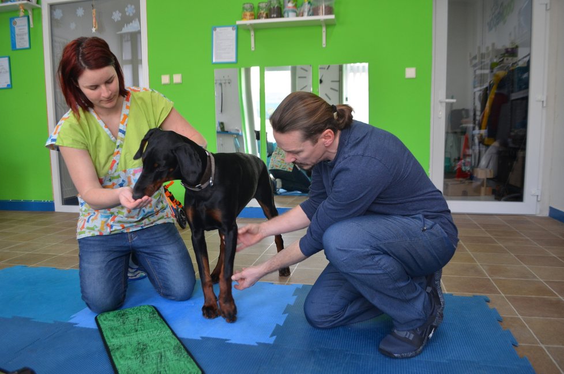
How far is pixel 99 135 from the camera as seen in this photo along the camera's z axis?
198 cm

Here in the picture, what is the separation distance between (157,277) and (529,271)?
2.22m

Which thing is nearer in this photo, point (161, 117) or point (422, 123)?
point (161, 117)

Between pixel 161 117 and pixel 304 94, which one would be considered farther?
pixel 161 117

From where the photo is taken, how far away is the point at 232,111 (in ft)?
15.1

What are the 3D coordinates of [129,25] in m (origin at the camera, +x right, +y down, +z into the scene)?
(-1.80, -1.90, 4.87)

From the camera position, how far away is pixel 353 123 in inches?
64.4

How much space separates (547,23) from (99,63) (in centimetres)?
418

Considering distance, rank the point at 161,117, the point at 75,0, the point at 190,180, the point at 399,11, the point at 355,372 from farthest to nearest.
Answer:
the point at 75,0
the point at 399,11
the point at 161,117
the point at 190,180
the point at 355,372

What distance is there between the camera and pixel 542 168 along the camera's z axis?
421 cm

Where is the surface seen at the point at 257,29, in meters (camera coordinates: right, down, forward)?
(-0.26, -1.68, 4.41)

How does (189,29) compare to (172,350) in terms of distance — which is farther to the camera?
(189,29)

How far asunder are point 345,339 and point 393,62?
3265mm

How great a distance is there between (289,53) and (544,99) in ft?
8.55

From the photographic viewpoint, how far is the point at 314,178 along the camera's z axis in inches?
75.2

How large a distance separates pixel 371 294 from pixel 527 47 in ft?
12.3

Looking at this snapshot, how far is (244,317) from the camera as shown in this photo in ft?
6.39

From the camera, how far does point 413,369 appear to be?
1487mm

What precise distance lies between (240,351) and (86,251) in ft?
3.20

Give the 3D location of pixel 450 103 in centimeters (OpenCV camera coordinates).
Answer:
(176, -88, 432)

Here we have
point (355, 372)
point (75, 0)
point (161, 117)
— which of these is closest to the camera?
point (355, 372)

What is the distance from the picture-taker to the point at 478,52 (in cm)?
429

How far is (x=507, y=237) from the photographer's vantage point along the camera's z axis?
3.38 meters
